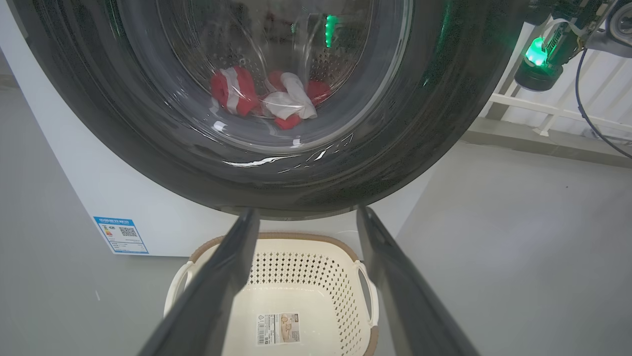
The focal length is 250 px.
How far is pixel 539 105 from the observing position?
3.877ft

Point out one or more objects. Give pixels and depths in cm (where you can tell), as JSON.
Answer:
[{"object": "white rail", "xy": [546, 111], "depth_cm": 119.7}, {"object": "clothes", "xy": [269, 100], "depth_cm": 36.3}, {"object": "basket", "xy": [295, 298], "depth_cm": 47.3}, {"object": "door", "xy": [145, 147]}]

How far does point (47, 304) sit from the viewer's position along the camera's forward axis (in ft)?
1.183

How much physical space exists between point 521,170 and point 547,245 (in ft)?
1.514

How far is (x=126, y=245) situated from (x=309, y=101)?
42.9 cm

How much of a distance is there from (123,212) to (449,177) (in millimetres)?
1081

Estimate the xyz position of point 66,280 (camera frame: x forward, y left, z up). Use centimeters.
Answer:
(39.4, 43.3, -17.7)

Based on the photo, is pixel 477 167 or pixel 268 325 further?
pixel 477 167

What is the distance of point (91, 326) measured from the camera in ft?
1.168

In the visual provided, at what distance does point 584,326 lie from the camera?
1.891 ft

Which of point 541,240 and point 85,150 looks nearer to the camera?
point 85,150

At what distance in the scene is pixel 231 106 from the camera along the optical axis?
1.147ft

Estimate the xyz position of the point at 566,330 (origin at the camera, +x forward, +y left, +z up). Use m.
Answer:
(0.556, -0.633, -0.385)

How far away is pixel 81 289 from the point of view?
39.2cm

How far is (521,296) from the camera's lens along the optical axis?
61.4 cm

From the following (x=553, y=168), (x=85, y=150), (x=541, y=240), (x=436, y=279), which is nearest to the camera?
(x=85, y=150)

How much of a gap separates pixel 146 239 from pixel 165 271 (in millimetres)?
71

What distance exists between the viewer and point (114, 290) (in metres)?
0.405
